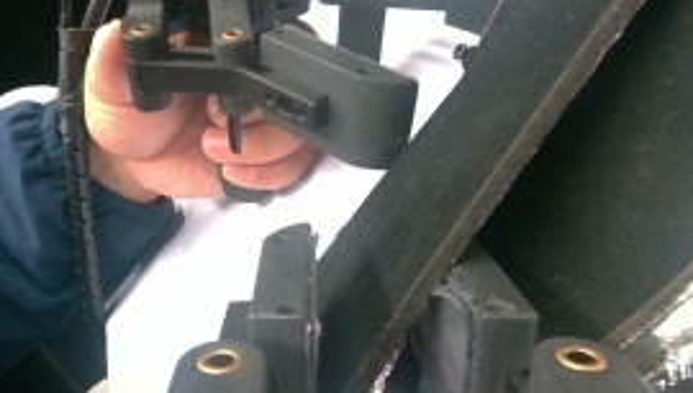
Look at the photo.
What's the z-distance of pixel (x=524, y=139) from the camera? 7.8 centimeters or so.
I want to know how far the black strut seen at (x=494, y=173) is from the camera. It's 7.7 centimeters away.
Which is nearer to us in this shot, pixel (x=437, y=381) or pixel (x=193, y=309)? It looks like pixel (x=437, y=381) is nearer.
Along the optical axis, what's the offset from pixel (x=468, y=8) to pixel (x=16, y=319)? by 7.5 centimeters
What is the distance between the camera and pixel (x=168, y=191)? Somewhere near 25.1 centimeters.
So how far away from us is pixel (x=111, y=381) in this picture? The camera is 25.1 centimeters from pixel (x=111, y=381).
Distance between the black strut seen at (x=494, y=173) and pixel (x=437, y=381) please Just about 3.1 centimeters.
